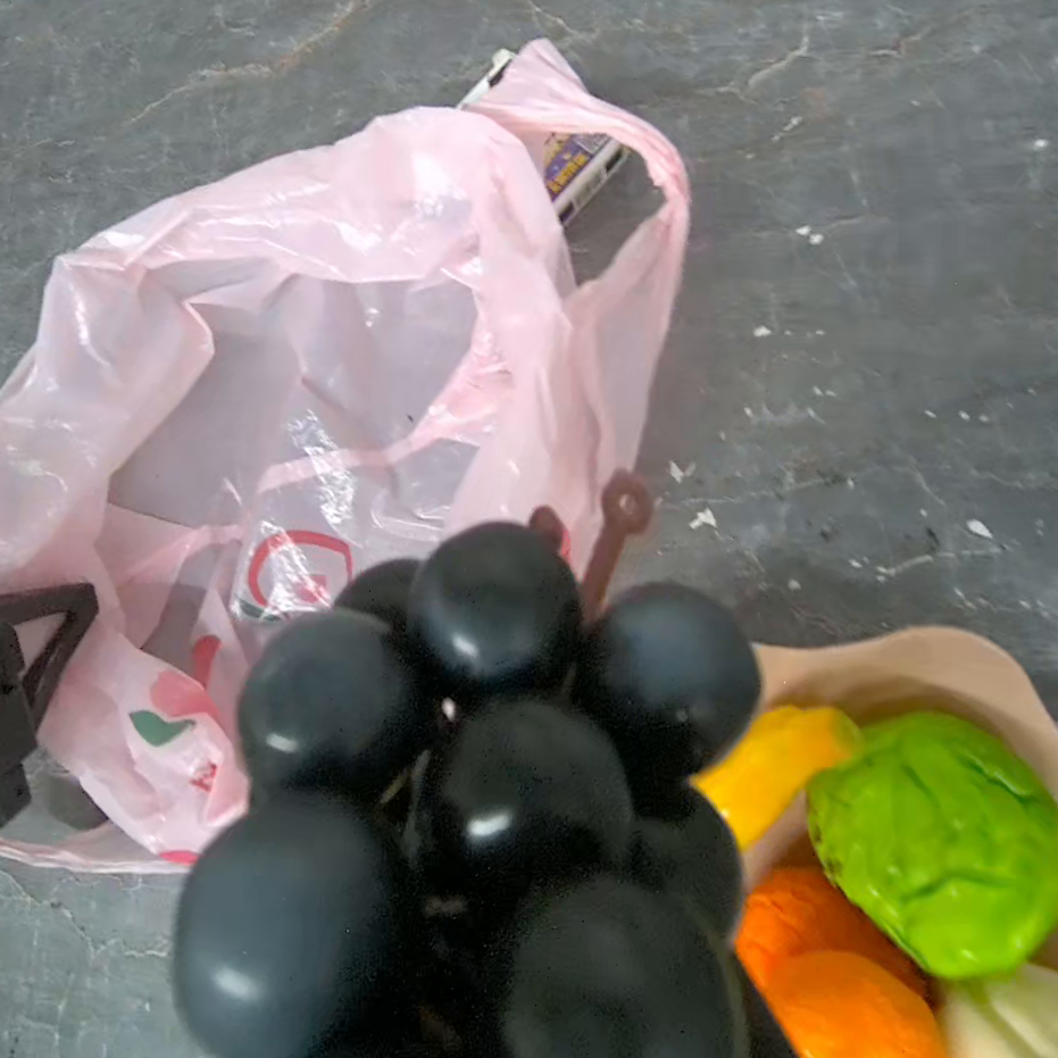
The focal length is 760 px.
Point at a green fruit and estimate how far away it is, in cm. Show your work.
Position in the image: (938, 819)
Edges: (870, 917), (1025, 763)
Size in the image = sqrt((1025 - 870)^2 + (917 - 763)^2) = 218 px
Physical size ≈ 6.3 cm
Depth = focal length * physical size / size in the image = 760 * 6.3 / 218 = 22.0 cm
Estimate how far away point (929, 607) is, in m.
0.315
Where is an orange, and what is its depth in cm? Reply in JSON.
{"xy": [861, 1027], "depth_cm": 20.6}
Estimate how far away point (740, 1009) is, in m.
0.066
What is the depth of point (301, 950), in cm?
6.6
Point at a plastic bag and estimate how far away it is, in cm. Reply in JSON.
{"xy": [324, 369], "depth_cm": 41.7}
